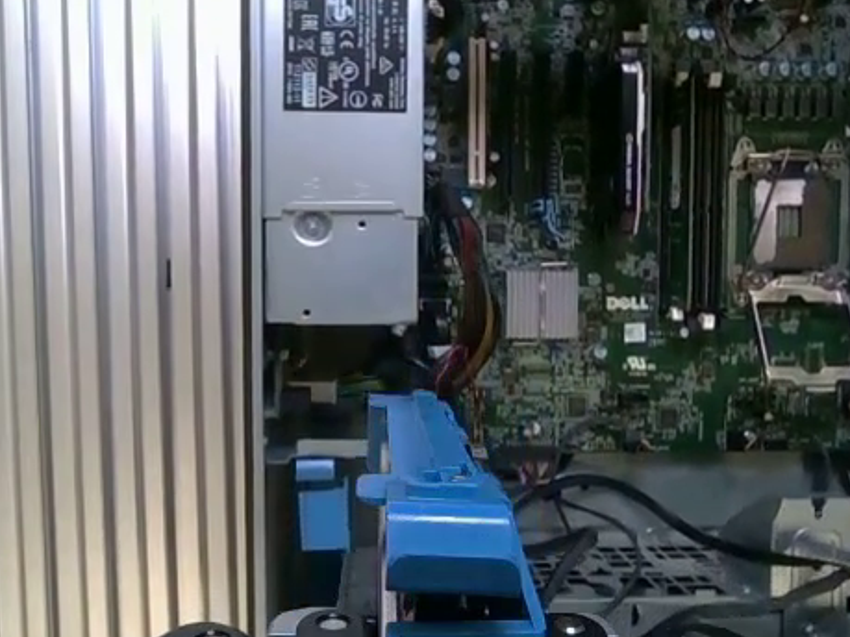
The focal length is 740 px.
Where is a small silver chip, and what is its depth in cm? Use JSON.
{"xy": [541, 295], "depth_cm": 45.0}
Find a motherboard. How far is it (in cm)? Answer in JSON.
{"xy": [689, 174], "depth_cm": 44.8}
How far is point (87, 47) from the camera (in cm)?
47.1
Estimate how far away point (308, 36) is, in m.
0.30
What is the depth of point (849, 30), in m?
0.45
